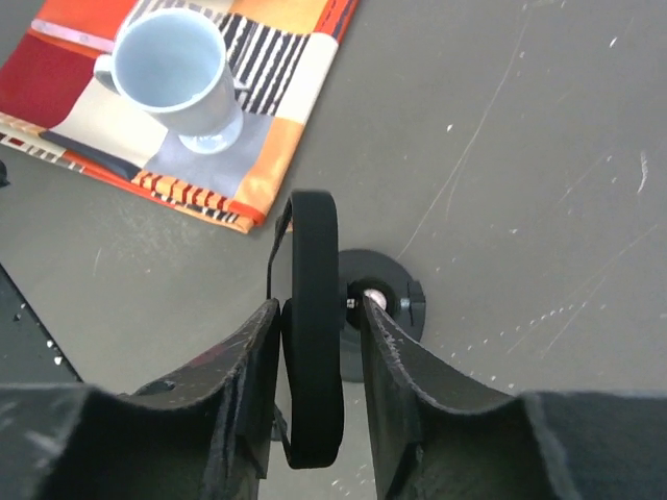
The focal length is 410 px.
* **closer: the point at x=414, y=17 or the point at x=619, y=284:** The point at x=619, y=284
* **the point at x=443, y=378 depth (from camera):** 78 millimeters
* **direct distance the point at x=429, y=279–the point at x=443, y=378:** 289 millimeters
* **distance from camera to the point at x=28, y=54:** 406 millimeters
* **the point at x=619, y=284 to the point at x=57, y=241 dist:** 510 millimeters
